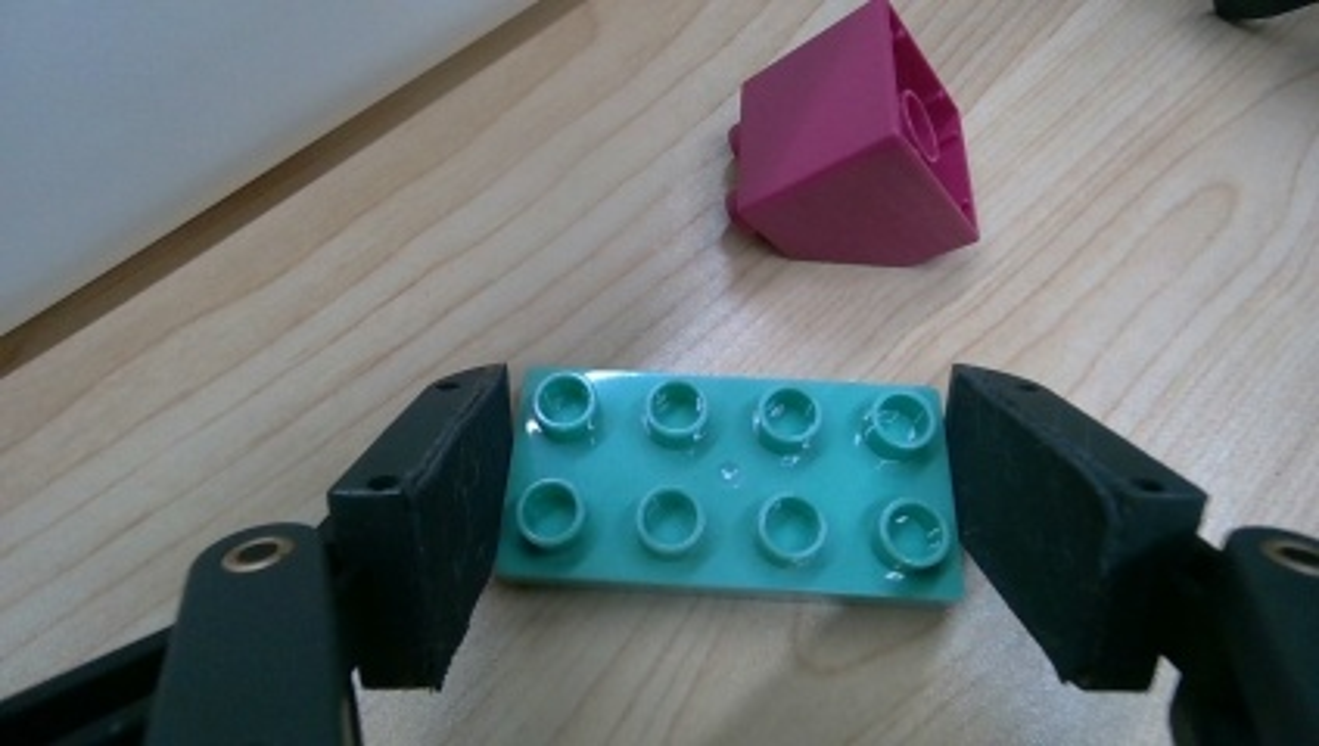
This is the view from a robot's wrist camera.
Prompt: Can you tell me if the teal eight-stud plastic brick at (748,486) is too wide for a gripper that opens to 2.3 inches? Reply YES or NO.
Response: NO

Prompt: For reaching the magenta sloped plastic brick at (844,138), does the teal eight-stud plastic brick at (748,486) go up or down in the picture?
Response: up

